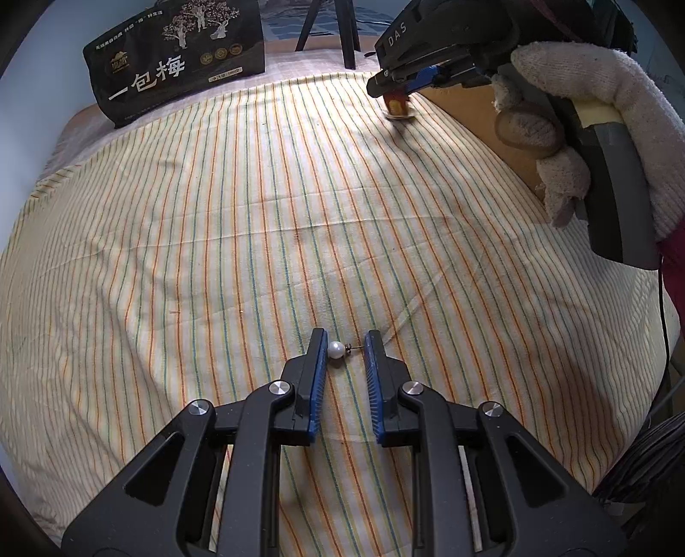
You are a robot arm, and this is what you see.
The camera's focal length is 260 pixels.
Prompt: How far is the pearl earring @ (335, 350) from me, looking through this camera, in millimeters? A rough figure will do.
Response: 117

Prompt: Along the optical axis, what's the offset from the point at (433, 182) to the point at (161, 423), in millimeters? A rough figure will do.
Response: -81

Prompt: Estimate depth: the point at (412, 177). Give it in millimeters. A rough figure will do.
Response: 174

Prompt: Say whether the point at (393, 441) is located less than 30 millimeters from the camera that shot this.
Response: No.

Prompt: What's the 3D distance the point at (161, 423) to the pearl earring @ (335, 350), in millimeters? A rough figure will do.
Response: 100

